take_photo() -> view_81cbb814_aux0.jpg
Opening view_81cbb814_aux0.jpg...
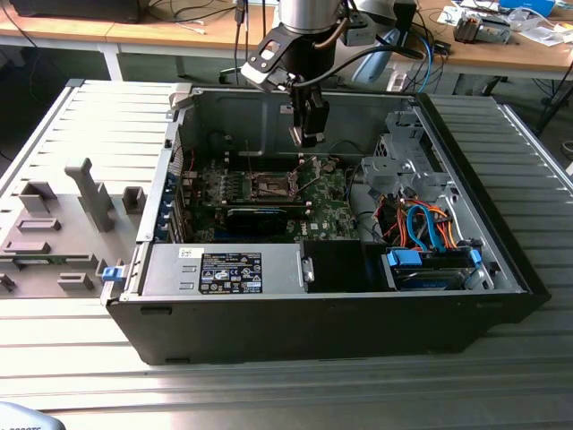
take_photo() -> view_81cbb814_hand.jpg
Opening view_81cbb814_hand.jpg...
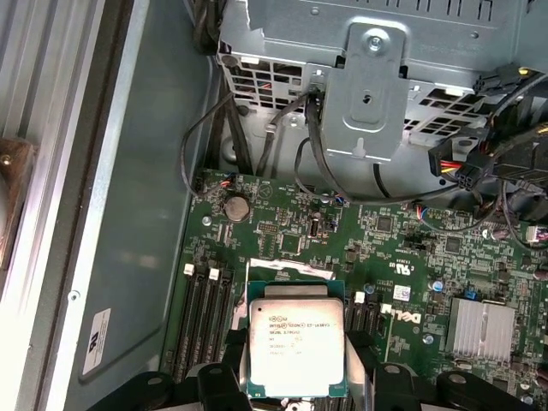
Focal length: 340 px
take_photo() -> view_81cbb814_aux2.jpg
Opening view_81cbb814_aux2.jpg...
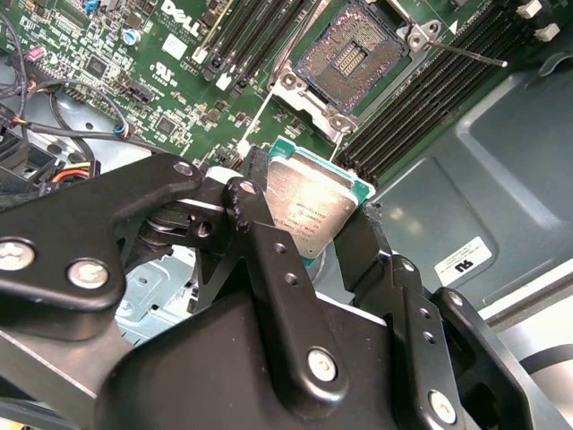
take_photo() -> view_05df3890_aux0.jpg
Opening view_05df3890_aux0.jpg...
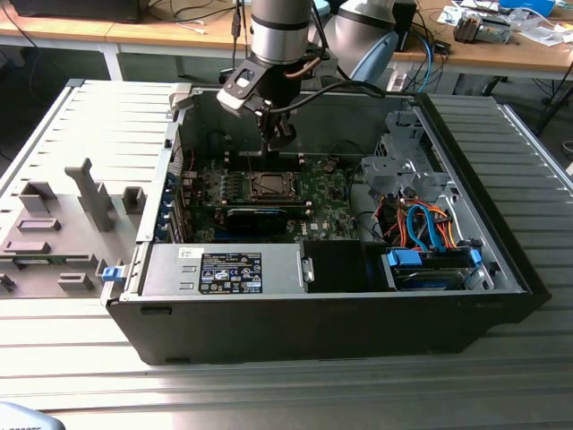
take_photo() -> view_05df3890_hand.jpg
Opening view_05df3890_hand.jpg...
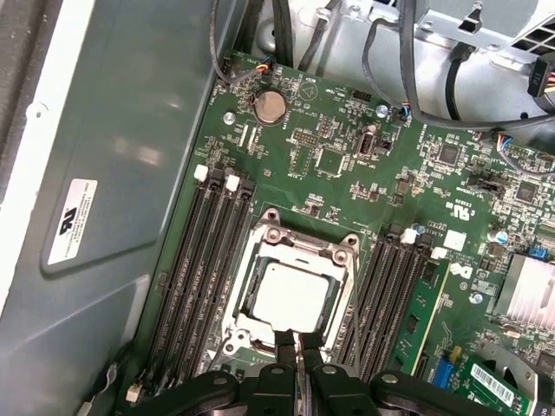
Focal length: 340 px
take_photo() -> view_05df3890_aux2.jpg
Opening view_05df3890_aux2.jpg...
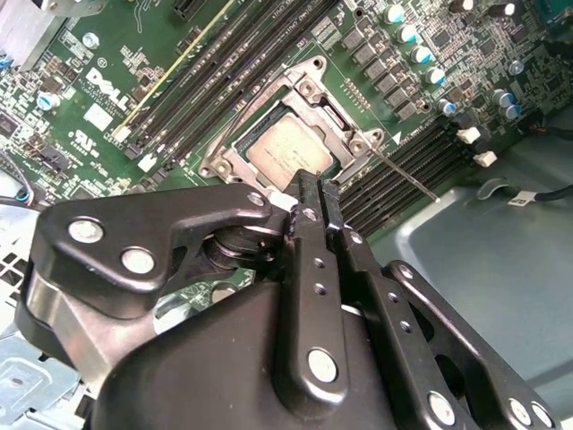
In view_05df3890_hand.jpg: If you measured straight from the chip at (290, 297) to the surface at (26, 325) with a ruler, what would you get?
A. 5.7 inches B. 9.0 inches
A
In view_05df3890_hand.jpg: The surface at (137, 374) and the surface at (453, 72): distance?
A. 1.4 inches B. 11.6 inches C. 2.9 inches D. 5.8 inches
B
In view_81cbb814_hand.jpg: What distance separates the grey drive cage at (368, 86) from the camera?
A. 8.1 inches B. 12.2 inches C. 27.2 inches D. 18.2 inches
A
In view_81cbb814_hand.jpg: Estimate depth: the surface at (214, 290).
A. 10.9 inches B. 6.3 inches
A
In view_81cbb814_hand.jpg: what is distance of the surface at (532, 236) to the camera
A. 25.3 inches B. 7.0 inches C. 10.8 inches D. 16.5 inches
C
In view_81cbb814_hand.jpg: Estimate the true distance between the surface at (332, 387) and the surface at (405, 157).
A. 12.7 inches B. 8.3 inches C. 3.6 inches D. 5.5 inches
B
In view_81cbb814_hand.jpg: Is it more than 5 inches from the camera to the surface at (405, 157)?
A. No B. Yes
B
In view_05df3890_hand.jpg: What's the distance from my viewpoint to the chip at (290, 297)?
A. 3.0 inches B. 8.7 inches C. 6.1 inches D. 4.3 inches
B
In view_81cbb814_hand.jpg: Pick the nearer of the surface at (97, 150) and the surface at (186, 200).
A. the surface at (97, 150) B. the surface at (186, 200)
A
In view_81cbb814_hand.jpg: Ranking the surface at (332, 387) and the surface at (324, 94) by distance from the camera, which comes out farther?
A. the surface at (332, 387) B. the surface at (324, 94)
B
